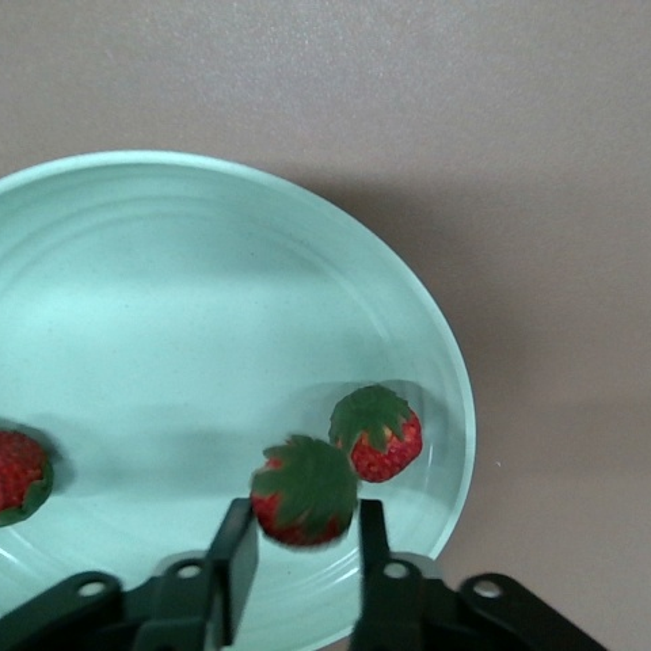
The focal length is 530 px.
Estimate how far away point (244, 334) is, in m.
0.184
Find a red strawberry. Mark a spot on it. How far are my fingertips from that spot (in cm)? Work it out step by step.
Where the fingertips would meet: at (306, 530), depth ≈ 16.4 cm
Red strawberry: at (305, 487), depth ≈ 14.3 cm
Forward = object depth - fingertip depth = 14.3 - 16.4 = -2.1 cm
Right of the fingertips ≈ 0.1 cm
Down from the fingertips ≈ -2.0 cm
Straight-line distance = √(forward² + right² + down²) = √((-2.1)² + 0.1² + (-2.0)²) = 2.9 cm
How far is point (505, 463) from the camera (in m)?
0.212
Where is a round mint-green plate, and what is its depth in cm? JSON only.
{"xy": [164, 312], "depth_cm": 18.0}
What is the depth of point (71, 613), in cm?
10.1
